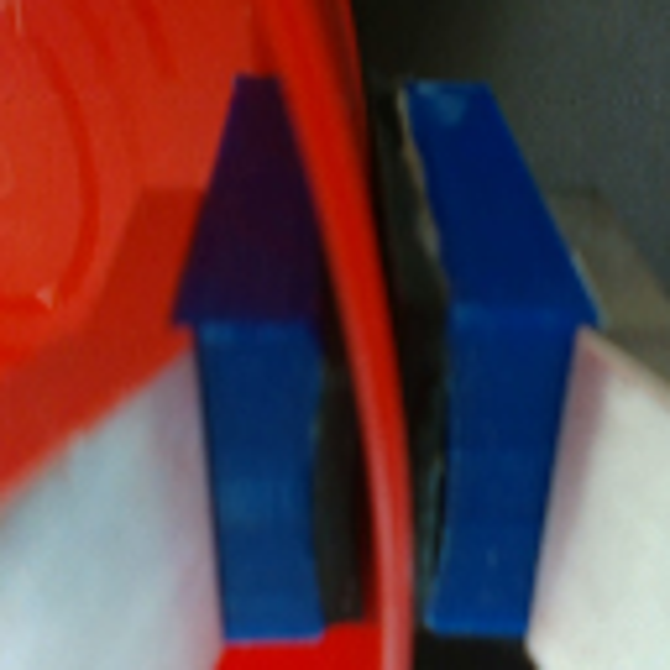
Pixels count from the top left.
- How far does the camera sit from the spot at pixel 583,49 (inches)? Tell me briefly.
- The depth is 10.0 in.
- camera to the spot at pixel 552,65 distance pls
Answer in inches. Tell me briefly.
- Estimated at 10.1 in.
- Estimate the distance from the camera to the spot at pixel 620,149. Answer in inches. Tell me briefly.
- Approximately 10.2 in.
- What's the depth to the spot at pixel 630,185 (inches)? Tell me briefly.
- It's roughly 10.3 in from the lens.
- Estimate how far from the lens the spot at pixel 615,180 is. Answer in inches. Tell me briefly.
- Somewhere near 10.4 in.
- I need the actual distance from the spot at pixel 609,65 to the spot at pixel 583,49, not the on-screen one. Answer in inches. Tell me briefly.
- 0.4 in or so.
